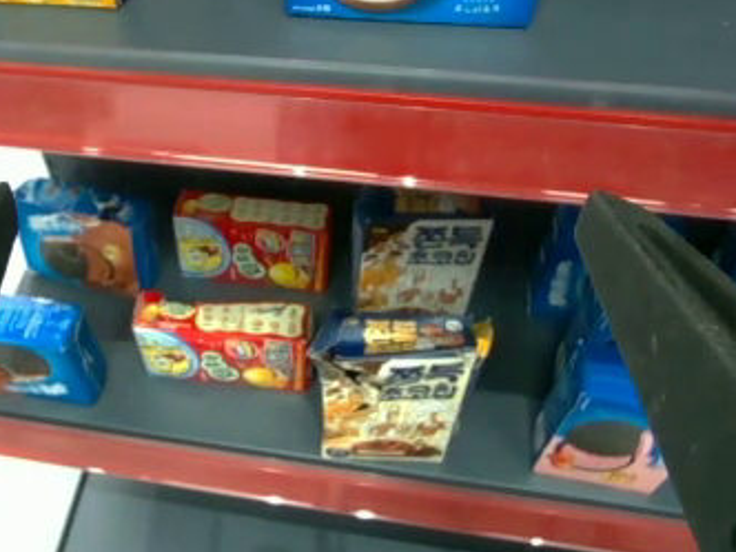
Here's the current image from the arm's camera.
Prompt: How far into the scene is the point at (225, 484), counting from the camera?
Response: 61.8 cm.

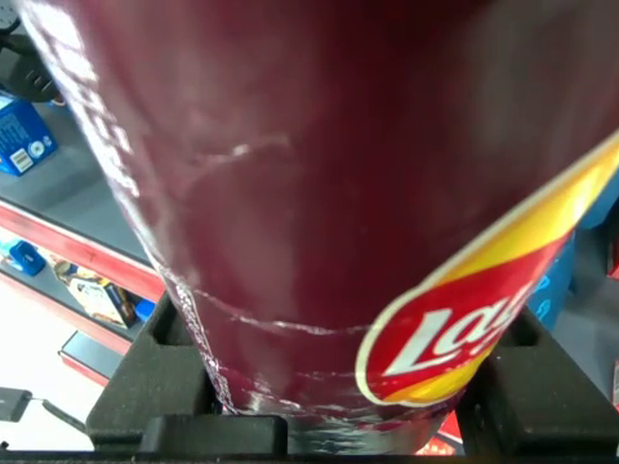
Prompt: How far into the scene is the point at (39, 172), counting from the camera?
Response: 60.8 cm.

